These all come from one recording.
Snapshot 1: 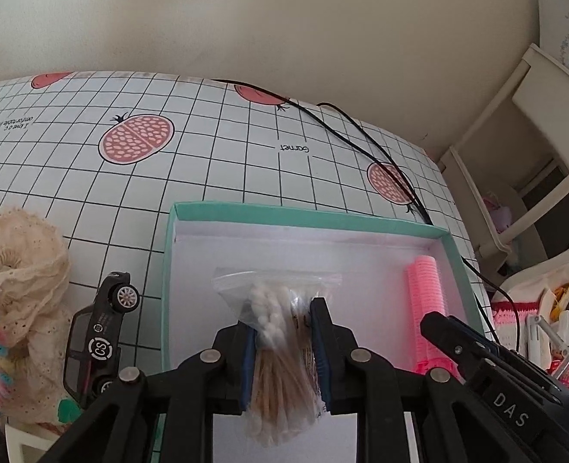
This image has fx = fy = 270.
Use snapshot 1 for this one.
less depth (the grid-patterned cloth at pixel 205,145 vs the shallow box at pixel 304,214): The shallow box.
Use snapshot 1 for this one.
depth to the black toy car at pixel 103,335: 8.7 cm.
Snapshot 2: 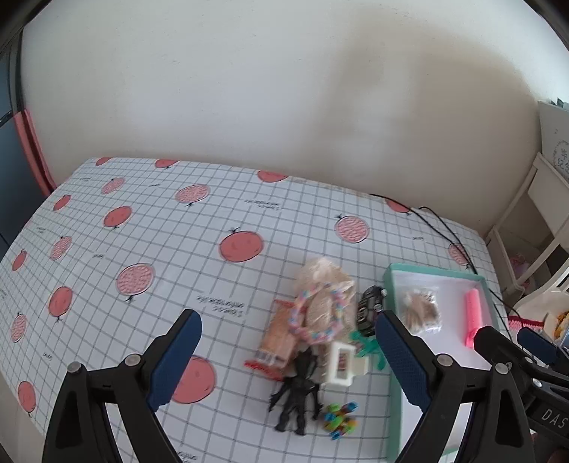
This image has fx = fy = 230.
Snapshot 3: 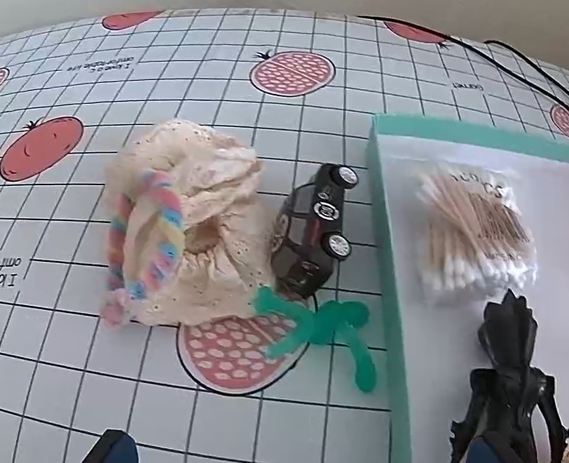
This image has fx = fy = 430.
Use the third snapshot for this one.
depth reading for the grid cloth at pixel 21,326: 19.7 cm.
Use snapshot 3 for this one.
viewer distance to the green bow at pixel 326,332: 18.4 cm.
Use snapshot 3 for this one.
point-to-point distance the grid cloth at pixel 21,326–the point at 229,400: 12.3 cm.
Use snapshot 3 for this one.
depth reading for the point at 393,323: 17.8 cm.
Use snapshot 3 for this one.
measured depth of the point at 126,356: 18.8 cm.
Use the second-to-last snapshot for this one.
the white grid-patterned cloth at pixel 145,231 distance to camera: 37.1 cm.
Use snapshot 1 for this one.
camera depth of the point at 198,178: 18.8 cm.
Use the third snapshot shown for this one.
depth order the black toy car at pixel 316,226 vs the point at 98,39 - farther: The point at 98,39.
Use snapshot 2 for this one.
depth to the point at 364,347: 24.7 cm.
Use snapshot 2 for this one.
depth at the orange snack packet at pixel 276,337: 24.2 cm.
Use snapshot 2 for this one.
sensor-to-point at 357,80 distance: 38.3 cm.
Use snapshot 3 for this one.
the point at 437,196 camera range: 20.7 cm.
